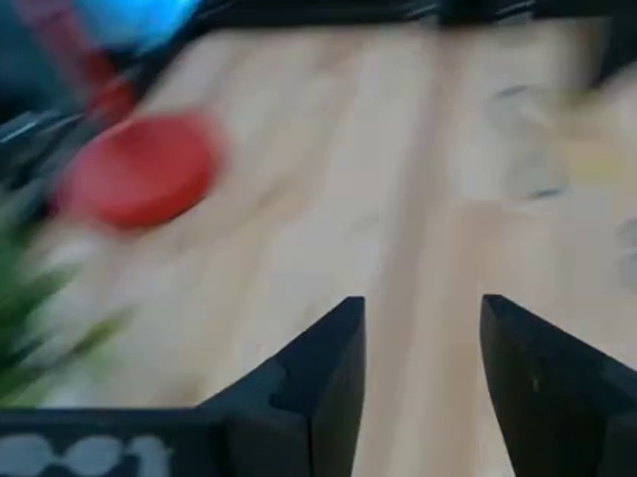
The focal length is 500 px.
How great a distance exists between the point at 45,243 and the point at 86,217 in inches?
1.77

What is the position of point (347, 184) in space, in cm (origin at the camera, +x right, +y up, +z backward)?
(2.7, 4.7, -43.7)

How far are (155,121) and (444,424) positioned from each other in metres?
0.40

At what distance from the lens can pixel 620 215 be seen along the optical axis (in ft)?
1.14

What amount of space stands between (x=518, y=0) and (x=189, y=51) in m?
0.42

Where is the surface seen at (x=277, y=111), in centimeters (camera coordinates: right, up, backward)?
(-4.2, 13.5, -53.4)

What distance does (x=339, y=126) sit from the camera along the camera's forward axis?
1.623 feet

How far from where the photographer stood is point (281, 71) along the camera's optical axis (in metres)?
0.59

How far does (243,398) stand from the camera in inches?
2.56

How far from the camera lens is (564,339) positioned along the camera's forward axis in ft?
0.26

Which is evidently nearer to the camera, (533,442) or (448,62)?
(533,442)

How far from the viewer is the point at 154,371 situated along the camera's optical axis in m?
0.36

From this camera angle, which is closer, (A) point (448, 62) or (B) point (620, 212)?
(B) point (620, 212)

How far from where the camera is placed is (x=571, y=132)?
0.41m

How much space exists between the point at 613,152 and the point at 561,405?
1.308 feet

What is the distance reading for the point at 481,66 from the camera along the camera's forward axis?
50.9 cm

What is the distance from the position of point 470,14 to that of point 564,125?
22.1 centimetres

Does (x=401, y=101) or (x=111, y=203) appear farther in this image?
(x=401, y=101)

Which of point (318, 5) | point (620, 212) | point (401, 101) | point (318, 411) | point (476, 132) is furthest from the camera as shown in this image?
point (318, 5)

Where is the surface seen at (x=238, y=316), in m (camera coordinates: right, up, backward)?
(-0.056, -0.057, -0.371)

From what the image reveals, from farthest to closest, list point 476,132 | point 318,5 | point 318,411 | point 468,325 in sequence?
point 318,5 → point 476,132 → point 468,325 → point 318,411

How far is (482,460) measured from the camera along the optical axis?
0.875 feet

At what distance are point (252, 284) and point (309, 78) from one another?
11.01 inches
